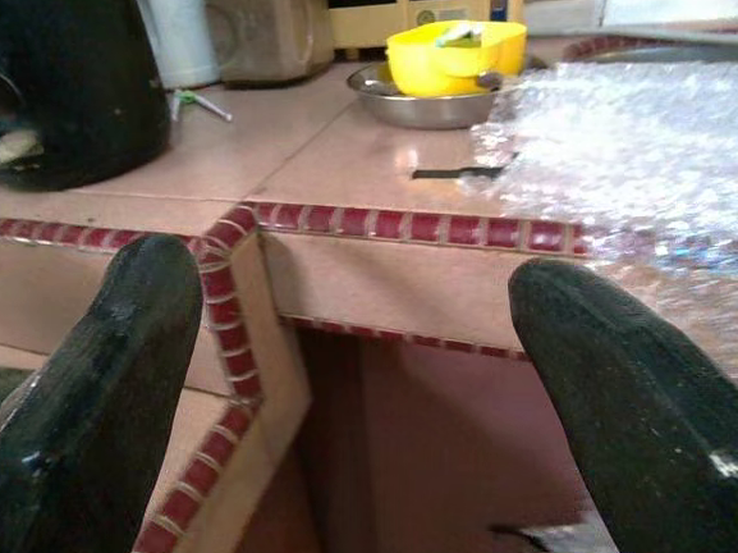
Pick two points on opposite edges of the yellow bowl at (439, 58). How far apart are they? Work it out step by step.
True size ≈ 10.3 cm
Endpoints: (389, 63), (524, 51)
Apparent size = √((524 − 389)² + (63 − 51)²) = 136 px
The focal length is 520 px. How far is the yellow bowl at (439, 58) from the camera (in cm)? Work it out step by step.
Depth = focal length × true size ÷ apparent size = 520 × 10.3 ÷ 136 = 39.4 cm
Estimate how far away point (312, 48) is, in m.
0.562
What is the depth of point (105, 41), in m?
0.357
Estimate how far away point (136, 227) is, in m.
0.315
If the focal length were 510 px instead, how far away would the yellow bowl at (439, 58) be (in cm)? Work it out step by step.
Depth = focal length × true size ÷ apparent size = 510 × 10.3 ÷ 136 = 38.6 cm
